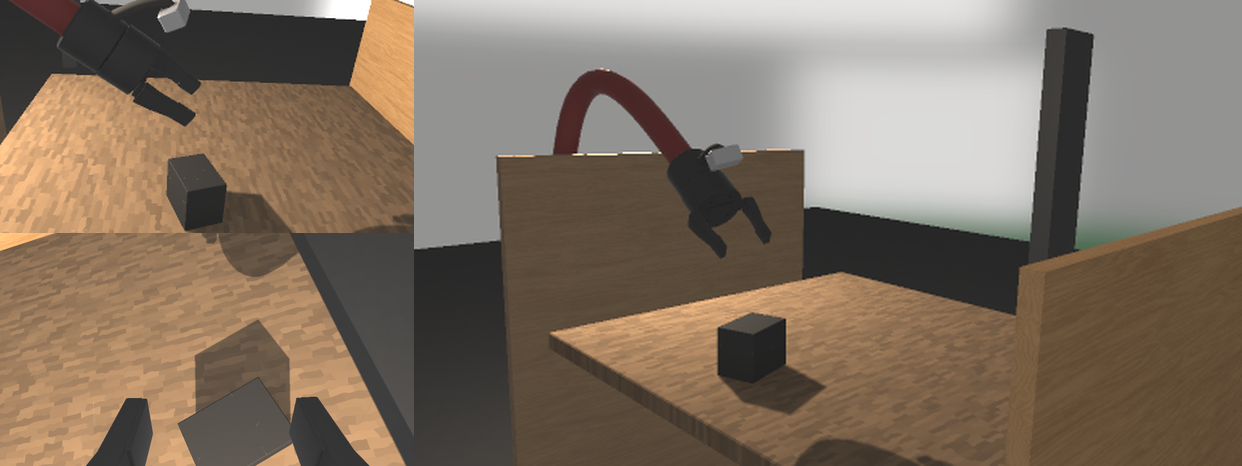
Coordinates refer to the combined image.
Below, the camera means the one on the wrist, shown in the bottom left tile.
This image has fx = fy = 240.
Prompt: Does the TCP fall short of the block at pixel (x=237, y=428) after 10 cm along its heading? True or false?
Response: false

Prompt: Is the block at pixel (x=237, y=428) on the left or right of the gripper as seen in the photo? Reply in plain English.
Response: My answer: right.

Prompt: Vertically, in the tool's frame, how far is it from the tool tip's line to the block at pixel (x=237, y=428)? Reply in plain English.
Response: The block at pixel (x=237, y=428) is 8.7 cm down.

